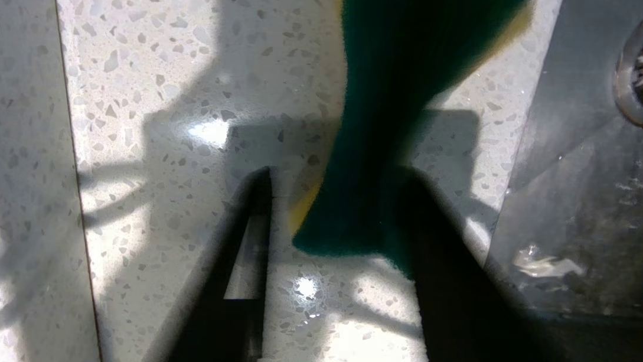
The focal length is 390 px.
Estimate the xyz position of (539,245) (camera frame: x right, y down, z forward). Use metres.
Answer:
(0.221, 0.066, 0.397)

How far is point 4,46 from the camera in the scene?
0.097m

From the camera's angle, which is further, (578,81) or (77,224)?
(578,81)

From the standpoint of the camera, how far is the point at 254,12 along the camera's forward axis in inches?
4.82

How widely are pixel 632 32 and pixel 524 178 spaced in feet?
0.484

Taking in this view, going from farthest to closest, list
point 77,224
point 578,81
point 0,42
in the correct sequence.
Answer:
point 578,81
point 77,224
point 0,42

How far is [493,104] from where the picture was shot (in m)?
0.134

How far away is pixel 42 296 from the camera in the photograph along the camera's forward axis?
4.60 inches

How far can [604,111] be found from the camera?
367 millimetres

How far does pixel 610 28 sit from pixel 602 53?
2.0 centimetres

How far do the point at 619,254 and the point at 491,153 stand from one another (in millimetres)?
374

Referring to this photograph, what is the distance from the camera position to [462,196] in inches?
5.65

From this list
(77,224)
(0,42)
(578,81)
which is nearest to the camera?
(0,42)

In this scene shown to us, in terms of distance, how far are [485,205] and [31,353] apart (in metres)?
0.161

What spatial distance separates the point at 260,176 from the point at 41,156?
0.068m

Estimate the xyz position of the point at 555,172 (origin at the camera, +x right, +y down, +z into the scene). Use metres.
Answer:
(0.224, -0.007, 0.379)

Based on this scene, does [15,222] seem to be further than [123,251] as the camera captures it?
No

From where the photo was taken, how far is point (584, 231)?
39.7 cm

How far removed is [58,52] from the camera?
0.119m

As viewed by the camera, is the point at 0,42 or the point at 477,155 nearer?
the point at 0,42

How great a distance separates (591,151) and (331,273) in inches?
13.51

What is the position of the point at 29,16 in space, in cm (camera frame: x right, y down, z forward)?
(-8.3, -4.6, 10.6)

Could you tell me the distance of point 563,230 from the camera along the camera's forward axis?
39.5 cm
